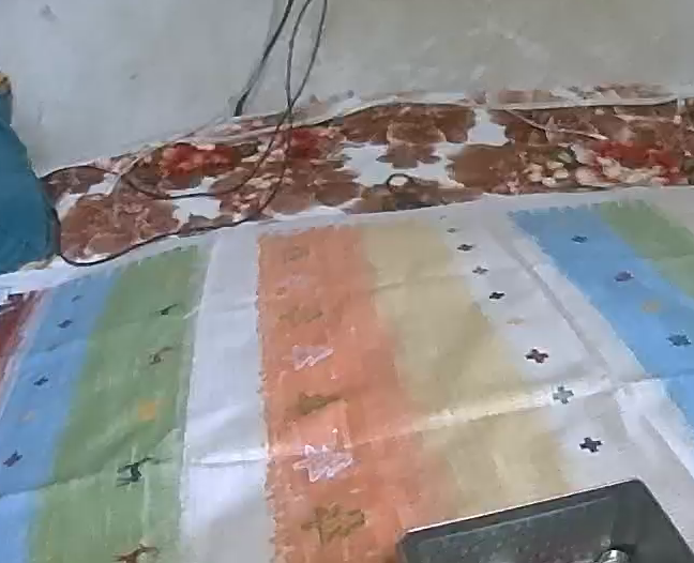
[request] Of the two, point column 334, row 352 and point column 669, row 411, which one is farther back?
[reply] point column 334, row 352
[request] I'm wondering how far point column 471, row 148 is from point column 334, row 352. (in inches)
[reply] 21.3 inches
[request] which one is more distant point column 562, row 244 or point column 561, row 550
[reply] point column 562, row 244
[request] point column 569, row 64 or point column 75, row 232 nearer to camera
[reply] point column 75, row 232
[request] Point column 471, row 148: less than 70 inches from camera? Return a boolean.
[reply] true
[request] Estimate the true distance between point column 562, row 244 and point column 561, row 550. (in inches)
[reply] 18.4 inches
